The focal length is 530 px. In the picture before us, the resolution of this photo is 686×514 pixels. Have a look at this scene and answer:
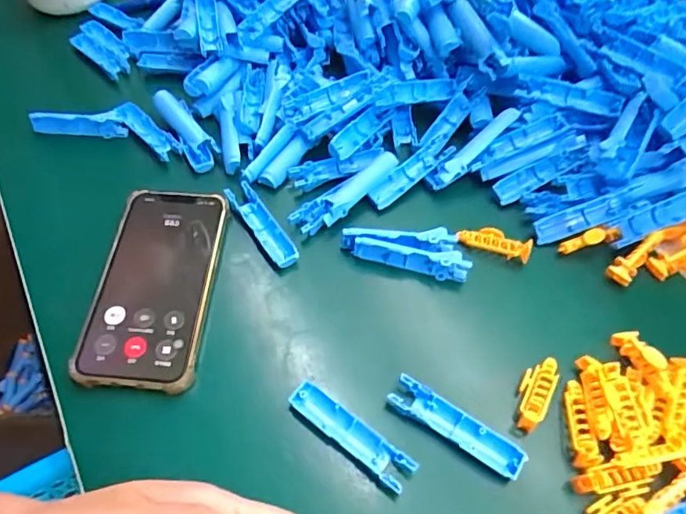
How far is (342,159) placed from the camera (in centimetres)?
40.4

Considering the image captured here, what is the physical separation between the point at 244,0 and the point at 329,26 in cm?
8.2

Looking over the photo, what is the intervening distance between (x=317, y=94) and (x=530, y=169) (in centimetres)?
17.5

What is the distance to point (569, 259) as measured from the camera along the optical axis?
1.253 ft

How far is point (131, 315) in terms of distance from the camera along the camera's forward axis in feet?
1.069

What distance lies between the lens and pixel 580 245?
37.9 centimetres

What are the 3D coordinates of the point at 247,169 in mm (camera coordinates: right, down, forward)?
(-72, -66, 391)

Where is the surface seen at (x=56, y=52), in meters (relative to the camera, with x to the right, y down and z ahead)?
(-0.296, -0.212, 0.525)

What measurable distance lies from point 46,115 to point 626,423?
462 millimetres

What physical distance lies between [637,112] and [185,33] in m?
0.368

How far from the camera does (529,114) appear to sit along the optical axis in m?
0.423

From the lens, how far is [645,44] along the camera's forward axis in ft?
1.408

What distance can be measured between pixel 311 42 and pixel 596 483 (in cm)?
39.9

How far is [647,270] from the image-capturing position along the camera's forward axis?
37.4 cm

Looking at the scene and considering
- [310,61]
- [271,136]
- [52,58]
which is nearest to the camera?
[271,136]

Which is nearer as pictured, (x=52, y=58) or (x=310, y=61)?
(x=310, y=61)

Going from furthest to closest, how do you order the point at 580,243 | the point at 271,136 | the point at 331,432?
1. the point at 271,136
2. the point at 580,243
3. the point at 331,432

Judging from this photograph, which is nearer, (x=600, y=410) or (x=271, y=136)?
(x=600, y=410)

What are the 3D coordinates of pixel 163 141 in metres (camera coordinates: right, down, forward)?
(-0.148, -0.095, 0.422)

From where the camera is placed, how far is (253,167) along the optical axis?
0.396 metres

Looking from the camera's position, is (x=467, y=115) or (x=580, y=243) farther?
(x=467, y=115)

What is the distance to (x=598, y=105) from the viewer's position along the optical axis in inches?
16.67

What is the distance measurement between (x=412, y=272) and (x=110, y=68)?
34.6 centimetres
